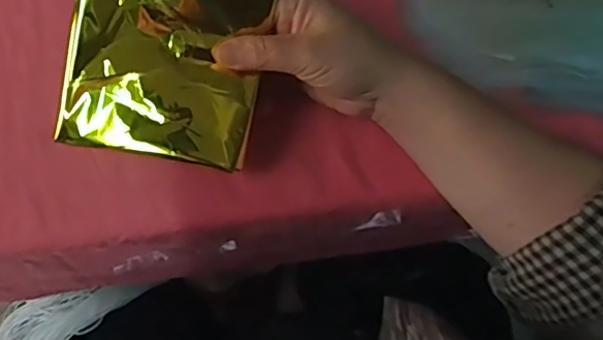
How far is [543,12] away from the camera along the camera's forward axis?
440 mm

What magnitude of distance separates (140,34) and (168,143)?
0.067 meters

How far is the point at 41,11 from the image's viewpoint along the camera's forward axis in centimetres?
38.3

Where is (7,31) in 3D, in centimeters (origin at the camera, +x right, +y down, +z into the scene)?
(-20.5, -9.5, 37.4)

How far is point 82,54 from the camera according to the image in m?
0.321

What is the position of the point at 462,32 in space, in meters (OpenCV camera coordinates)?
(0.109, -0.098, 0.440)

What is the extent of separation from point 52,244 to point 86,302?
0.615ft

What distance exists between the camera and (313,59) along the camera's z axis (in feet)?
1.114

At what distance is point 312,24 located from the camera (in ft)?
1.143

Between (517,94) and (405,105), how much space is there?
104 millimetres

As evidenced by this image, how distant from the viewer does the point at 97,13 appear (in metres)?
0.319

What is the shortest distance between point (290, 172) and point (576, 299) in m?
0.160

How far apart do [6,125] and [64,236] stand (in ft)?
0.274

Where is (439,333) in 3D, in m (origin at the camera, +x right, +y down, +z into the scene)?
(0.066, 0.082, 0.343)

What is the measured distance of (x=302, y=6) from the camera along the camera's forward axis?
0.352 meters

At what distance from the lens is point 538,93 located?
42.6 cm

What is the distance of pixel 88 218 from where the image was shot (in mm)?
341
